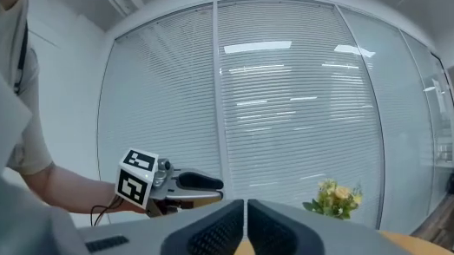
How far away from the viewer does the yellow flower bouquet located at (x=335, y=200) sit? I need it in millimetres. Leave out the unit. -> 308
